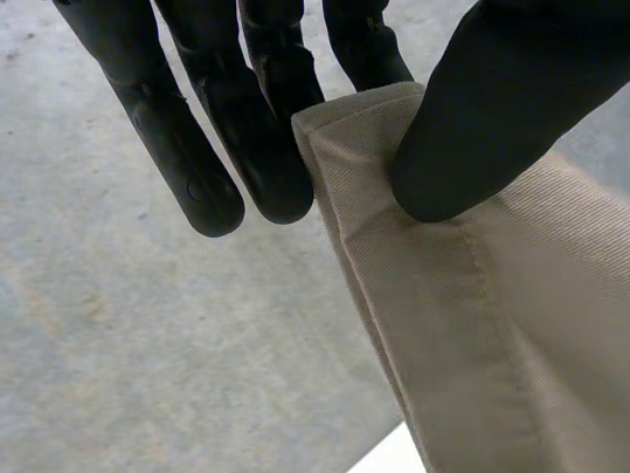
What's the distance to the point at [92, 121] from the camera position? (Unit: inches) 26.8 in
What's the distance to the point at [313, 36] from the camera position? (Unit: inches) 31.6 in
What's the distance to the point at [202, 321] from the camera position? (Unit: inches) 26.7 in
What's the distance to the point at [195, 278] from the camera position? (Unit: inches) 27.0 in
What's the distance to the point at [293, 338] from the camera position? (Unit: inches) 28.2 in
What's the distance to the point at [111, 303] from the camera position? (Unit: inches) 25.4 in
